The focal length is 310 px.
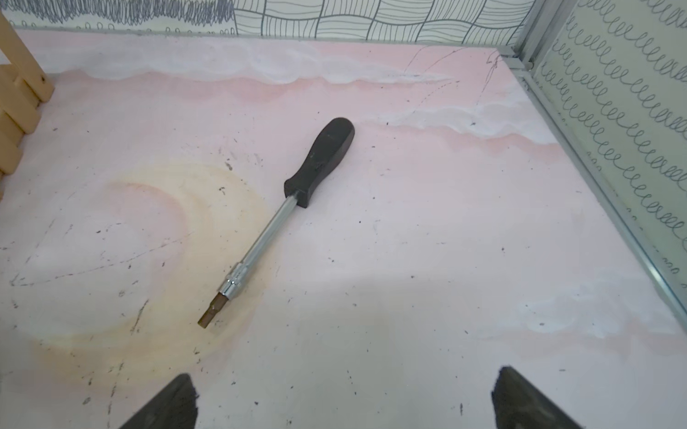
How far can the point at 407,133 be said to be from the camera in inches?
11.33

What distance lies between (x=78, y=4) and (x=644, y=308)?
23.32 inches

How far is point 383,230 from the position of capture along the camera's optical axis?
0.23m

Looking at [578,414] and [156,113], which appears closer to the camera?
[578,414]

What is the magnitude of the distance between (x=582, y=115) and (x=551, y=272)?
24.7 cm

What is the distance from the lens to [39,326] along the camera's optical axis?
167 millimetres

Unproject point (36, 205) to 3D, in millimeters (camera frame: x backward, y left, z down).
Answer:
(-208, 210, -6)

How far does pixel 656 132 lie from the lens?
11.46 inches

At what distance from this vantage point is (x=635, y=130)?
309mm

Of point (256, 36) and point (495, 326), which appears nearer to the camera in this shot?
point (495, 326)

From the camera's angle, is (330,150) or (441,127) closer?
(330,150)

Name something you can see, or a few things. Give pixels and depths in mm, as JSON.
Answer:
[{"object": "silver shaft", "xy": [281, 216], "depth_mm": 211}]

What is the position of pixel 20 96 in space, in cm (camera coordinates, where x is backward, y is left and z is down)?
(-23.6, 25.1, -8.6)

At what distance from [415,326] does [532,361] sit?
0.231ft

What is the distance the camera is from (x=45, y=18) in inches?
13.76

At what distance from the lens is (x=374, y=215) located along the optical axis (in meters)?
0.23

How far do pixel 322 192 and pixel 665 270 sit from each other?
30.6 cm

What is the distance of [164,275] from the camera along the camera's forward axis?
0.19 m
